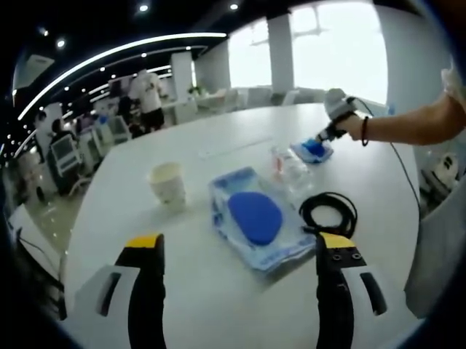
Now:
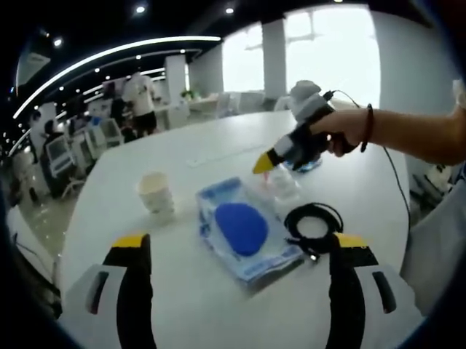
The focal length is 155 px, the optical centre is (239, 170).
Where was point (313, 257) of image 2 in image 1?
hidden
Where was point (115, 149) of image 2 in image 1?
[123, 145]
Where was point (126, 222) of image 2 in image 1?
[136, 214]
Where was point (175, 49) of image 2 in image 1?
[181, 46]
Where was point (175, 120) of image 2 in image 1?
[183, 116]
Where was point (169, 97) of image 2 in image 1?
[176, 94]
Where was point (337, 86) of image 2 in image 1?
[343, 82]
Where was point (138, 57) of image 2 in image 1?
[144, 55]
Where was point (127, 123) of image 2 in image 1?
[134, 121]
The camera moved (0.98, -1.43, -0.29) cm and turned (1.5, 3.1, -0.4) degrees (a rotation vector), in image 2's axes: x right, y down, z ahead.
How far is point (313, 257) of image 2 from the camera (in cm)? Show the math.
In image 1: hidden, so can't triangulate
Estimated depth ≈ 18.0 cm
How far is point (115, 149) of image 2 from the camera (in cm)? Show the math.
In image 1: (123, 145)
Lens distortion: too large to triangulate
Estimated depth ≈ 71.1 cm
